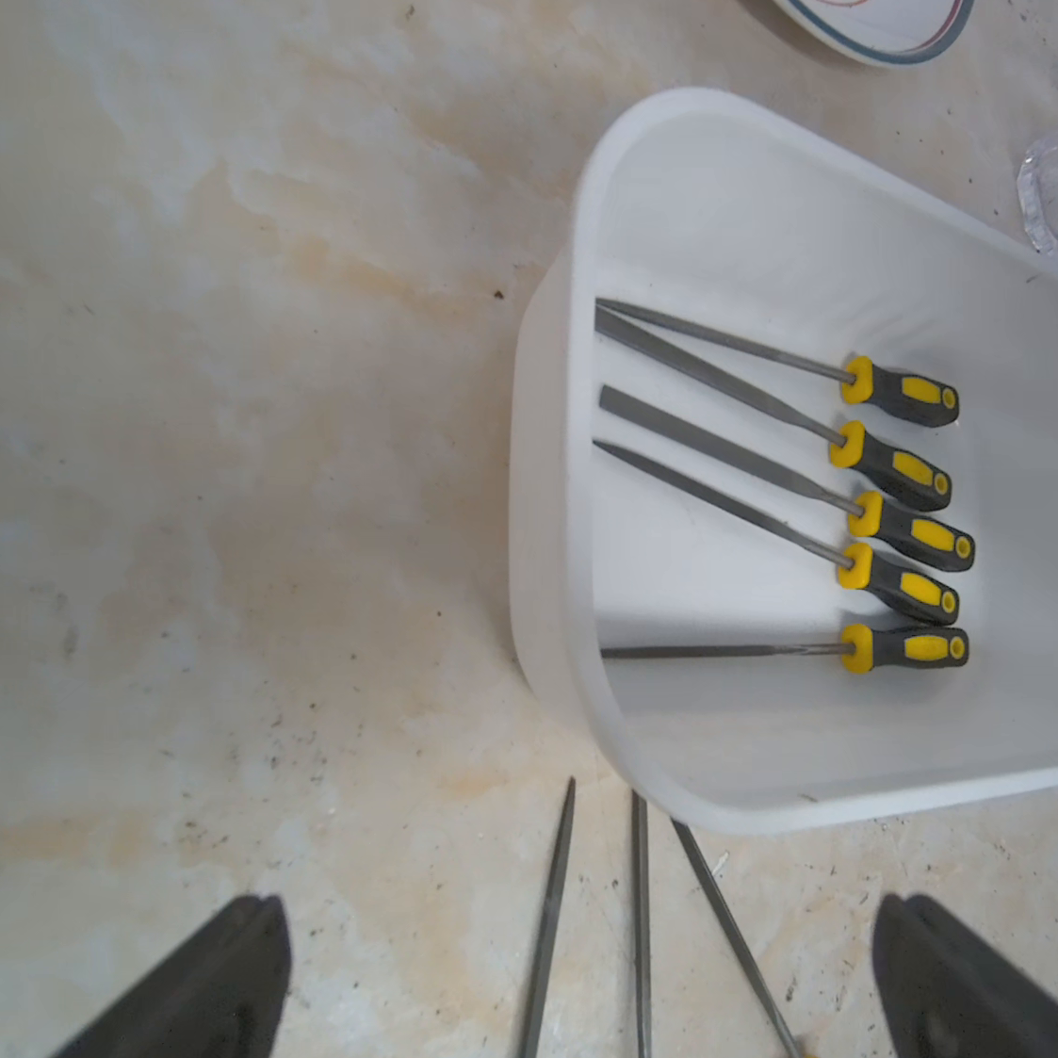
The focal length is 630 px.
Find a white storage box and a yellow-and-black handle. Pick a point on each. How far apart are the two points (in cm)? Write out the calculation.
White storage box: at (739, 225), depth: about 18.6 cm
Yellow-and-black handle: at (914, 398), depth: about 24.8 cm
Difference across the image: about 9.3 cm
Depth difference = 24.8 - 18.6 = 6.2 cm
Total distance = sqrt(difference across the image^2 + depth difference^2) = sqrt(9.3^2 + 6.2^2) = 11.2 cm
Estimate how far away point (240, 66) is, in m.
0.16
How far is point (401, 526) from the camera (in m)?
0.17
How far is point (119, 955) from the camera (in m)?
0.14
